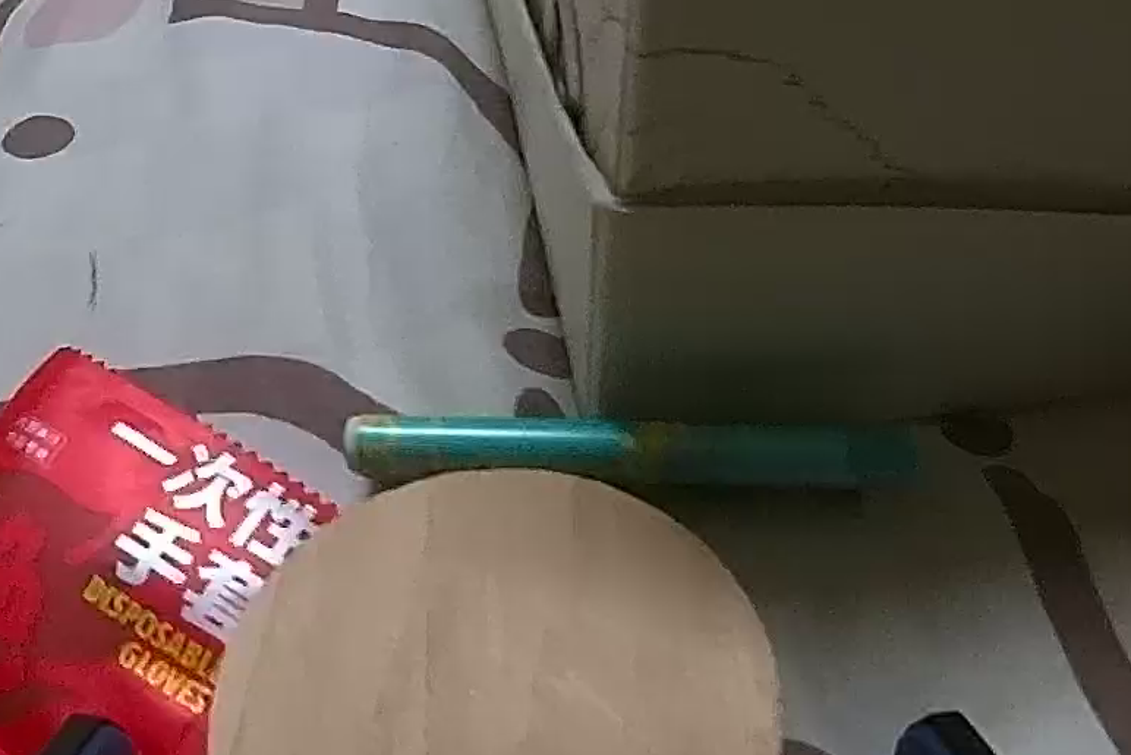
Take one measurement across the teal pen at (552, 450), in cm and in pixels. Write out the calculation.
Actual size ≈ 8.5 cm
Endpoints: (343, 448), (914, 455)
Apparent size = √((914 − 343)² + (455 − 448)²) = 571 px
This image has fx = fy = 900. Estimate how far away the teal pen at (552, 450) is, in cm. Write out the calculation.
Distance from the camera = focal length × actual size / apparent size = 900 × 8.5 / 571 = 13.4 cm
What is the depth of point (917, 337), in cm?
12.4
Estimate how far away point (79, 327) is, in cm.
15.6
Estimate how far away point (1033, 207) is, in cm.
10.6
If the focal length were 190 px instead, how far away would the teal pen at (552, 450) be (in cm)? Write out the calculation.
Distance from the camera = focal length × actual size / apparent size = 190 × 8.5 / 571 = 2.8 cm
